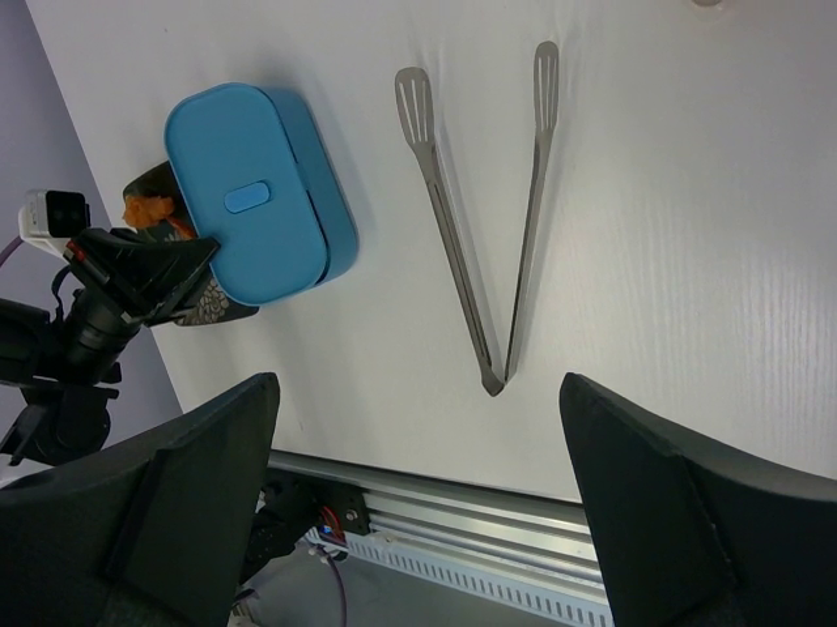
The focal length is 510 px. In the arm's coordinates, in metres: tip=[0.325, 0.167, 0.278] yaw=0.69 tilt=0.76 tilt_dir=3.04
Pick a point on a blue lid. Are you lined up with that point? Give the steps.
Blue lid: at (233, 163)
Spot straight below the gripper: (632, 233)
Gap right in the picture ≈ -0.328 m
Gap up in the picture ≈ 0.041 m
Picture right, in the arm's axes = (cos(yaw), sin(yaw)) = (cos(0.69), sin(0.69)) = (0.771, 0.637)
Picture up, in the arm's axes = (-sin(yaw), cos(yaw)) = (-0.637, 0.771)
Move = gap right × picture right + gap up × picture up = -0.328 × (0.771, 0.637) + 0.041 × (-0.637, 0.771) = (-0.279, -0.177) m
Goal = tip + move = (0.325, 0.167) + (-0.279, -0.177) = (0.046, -0.010) m
Length of the move = √((-0.279)² + (-0.177)²) = 0.330 m
Lined up (within 0.02 m)? 0.330 ≥ 0.02, so no
